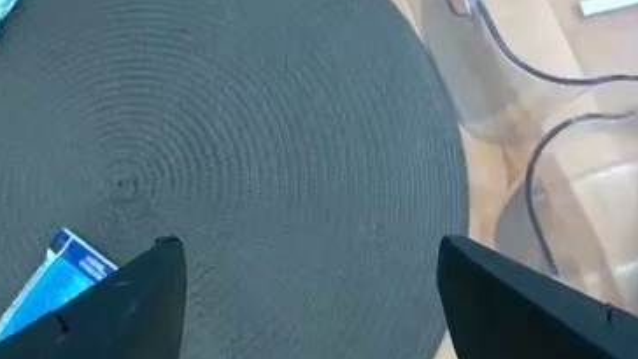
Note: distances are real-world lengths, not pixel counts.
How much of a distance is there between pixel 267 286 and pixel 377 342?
0.062 meters

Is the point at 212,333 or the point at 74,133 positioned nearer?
the point at 212,333

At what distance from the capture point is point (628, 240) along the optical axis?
30.2 centimetres

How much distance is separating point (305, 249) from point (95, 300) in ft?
0.746

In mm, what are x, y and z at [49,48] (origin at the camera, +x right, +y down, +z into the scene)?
(-163, -80, 332)

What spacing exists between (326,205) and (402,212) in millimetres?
40

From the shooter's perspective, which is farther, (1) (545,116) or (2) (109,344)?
(1) (545,116)

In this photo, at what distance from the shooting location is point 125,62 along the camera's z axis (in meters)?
0.329

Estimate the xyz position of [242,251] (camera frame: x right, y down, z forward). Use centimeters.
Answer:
(-4.1, 3.8, 30.1)

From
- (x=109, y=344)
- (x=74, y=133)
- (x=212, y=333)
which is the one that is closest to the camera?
(x=109, y=344)

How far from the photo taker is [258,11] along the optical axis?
0.336 m

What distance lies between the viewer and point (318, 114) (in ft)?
1.048

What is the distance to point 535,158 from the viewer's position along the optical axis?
31.3 centimetres

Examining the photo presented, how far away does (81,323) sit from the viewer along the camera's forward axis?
0.226 feet

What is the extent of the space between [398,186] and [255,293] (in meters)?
0.095

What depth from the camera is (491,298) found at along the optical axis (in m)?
0.091

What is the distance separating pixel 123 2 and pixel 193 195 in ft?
0.431

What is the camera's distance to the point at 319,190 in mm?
309

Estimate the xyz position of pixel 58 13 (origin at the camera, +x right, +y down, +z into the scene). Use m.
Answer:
(-0.161, -0.103, 0.338)

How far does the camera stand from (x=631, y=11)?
33.4 cm

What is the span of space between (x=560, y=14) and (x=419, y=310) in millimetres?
186

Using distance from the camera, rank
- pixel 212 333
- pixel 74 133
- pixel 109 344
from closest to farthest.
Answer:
pixel 109 344 < pixel 212 333 < pixel 74 133
